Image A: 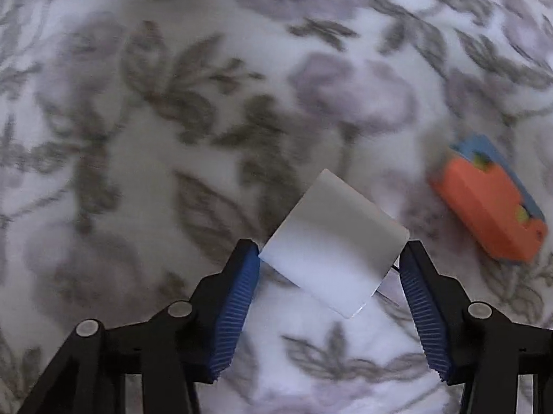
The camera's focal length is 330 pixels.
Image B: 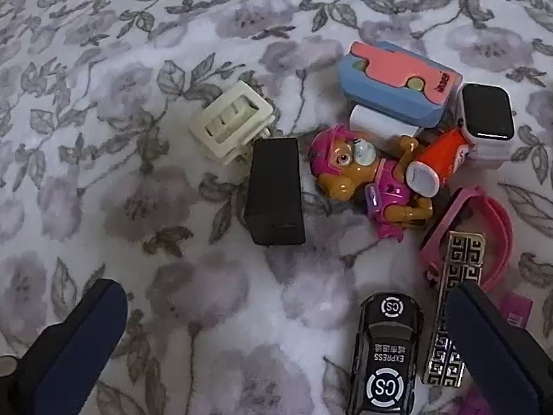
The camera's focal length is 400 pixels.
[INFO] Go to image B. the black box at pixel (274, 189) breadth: 0.03 metres
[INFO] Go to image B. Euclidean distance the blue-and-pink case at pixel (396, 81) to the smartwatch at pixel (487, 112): 0.06 metres
